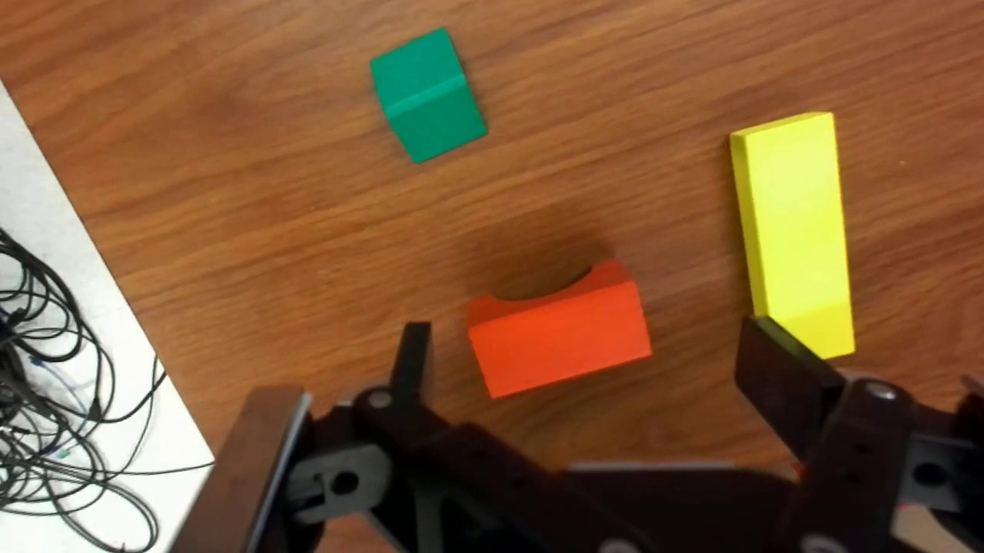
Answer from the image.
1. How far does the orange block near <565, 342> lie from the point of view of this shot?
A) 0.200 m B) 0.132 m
A) 0.200 m
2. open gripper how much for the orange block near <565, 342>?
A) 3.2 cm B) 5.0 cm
A) 3.2 cm
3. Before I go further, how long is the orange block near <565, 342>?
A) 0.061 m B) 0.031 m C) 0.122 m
A) 0.061 m
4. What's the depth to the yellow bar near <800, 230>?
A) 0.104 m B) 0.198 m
B) 0.198 m
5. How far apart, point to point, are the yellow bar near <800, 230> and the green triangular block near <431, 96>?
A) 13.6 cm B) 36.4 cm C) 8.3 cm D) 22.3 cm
A) 13.6 cm
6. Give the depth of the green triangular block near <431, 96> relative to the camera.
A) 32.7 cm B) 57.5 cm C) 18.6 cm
C) 18.6 cm
